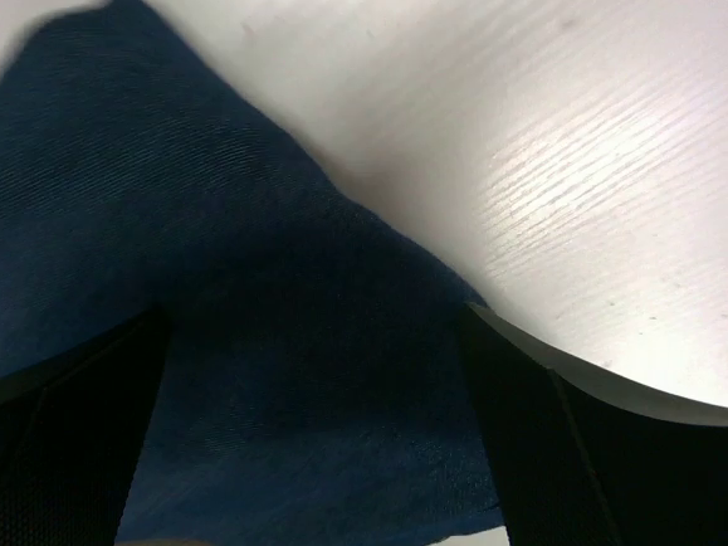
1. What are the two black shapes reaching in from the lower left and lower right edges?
The gripper's fingers
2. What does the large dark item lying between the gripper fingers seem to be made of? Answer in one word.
Fabric
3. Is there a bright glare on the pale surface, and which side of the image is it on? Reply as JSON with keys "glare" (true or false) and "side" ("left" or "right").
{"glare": true, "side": "right"}
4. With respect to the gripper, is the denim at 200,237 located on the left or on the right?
left
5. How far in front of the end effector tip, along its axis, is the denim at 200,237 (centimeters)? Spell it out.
two centimetres
